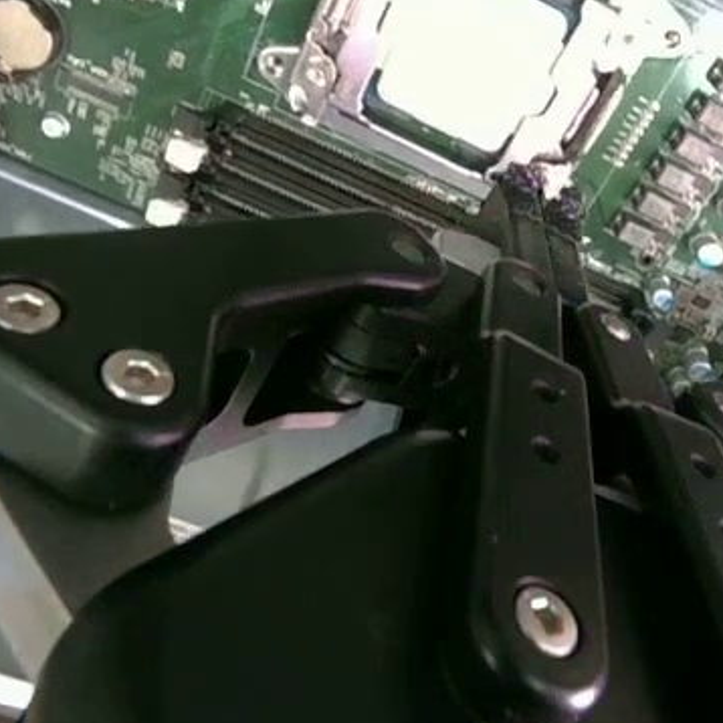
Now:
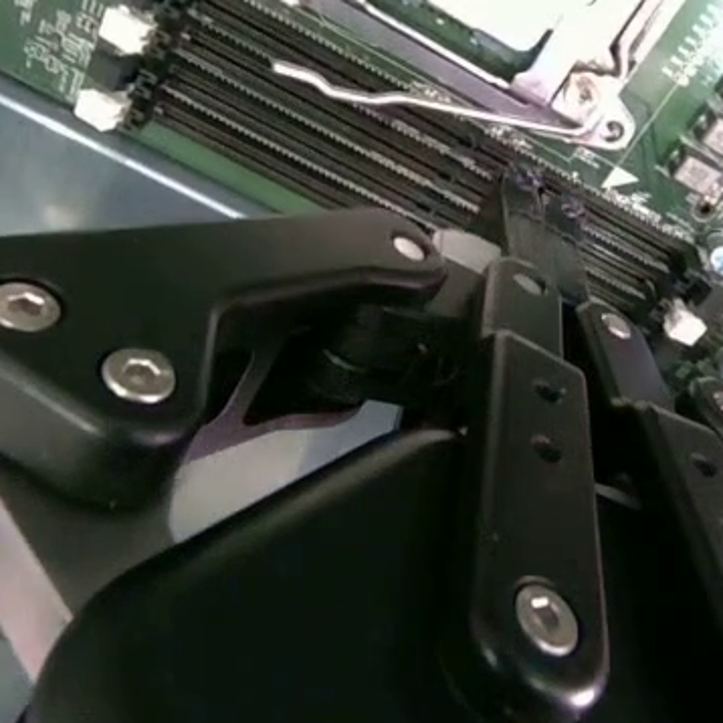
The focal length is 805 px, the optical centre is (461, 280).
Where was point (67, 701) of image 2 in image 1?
on the gripper
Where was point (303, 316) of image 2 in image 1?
on the gripper
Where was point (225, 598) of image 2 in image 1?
on the gripper
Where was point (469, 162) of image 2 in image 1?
hidden
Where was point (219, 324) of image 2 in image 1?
on the gripper
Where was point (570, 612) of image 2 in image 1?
on the gripper
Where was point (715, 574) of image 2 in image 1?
on the gripper
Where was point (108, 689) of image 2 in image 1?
on the gripper
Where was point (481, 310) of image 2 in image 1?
on the gripper
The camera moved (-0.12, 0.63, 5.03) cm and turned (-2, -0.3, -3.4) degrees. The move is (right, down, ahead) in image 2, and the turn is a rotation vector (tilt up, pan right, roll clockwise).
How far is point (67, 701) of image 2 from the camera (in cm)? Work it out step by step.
Same point in image 1: it moves with the camera, so can't triangulate
Estimated depth ≈ 5.0 cm
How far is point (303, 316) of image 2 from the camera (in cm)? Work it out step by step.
Same point in image 1: it moves with the camera, so can't triangulate
Estimated depth ≈ 9.8 cm
